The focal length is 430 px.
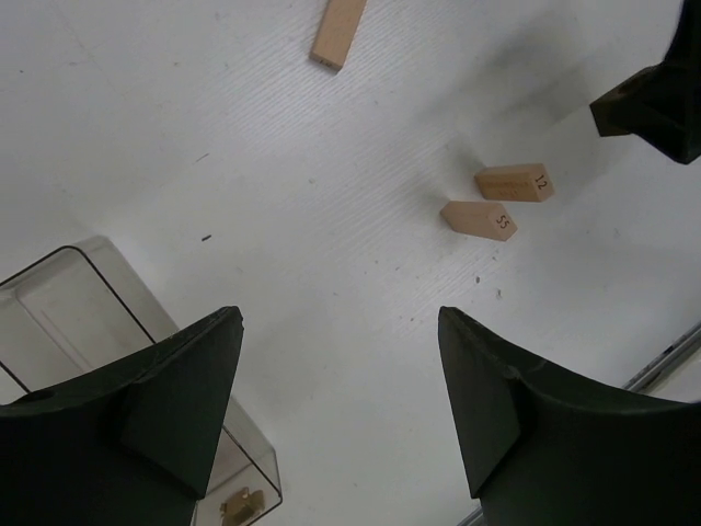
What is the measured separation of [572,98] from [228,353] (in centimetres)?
38.4

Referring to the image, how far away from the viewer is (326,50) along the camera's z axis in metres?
0.309

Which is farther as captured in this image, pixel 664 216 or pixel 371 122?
pixel 664 216

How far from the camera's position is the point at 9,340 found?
30.1cm

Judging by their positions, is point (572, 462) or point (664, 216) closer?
point (572, 462)

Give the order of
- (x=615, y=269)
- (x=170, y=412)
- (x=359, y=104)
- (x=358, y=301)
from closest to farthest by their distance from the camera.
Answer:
1. (x=170, y=412)
2. (x=359, y=104)
3. (x=358, y=301)
4. (x=615, y=269)

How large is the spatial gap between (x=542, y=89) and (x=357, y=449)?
1.181ft

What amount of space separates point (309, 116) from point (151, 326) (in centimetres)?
20.0

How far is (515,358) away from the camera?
9.4cm

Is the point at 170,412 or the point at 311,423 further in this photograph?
the point at 311,423

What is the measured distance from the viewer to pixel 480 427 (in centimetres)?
10.0

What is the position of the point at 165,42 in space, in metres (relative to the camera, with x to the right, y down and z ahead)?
(-0.130, -0.157, 0.294)

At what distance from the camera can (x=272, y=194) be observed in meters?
0.330

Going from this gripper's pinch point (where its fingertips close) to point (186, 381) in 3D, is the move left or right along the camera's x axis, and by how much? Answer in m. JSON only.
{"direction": "left", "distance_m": 0.034}

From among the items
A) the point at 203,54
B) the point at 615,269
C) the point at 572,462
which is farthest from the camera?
the point at 615,269

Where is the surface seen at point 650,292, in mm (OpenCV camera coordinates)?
(309, 24, 442)

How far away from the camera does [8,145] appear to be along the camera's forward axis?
0.923 ft

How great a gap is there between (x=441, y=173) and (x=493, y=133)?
5.9cm

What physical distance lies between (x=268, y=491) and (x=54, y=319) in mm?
202

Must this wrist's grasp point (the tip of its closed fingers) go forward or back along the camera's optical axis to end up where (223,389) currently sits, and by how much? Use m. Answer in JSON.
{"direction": "back", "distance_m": 0.018}

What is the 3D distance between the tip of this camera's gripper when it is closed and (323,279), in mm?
204

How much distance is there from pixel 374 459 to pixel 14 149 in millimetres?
371

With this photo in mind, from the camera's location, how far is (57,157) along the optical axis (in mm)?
290

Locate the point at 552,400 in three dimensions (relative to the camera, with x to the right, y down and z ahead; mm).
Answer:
(31, 20, 66)

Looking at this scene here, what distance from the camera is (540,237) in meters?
0.397

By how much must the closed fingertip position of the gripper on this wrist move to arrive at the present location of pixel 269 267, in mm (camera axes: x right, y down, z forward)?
(-60, -17, 190)

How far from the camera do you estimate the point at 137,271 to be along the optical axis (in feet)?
1.034
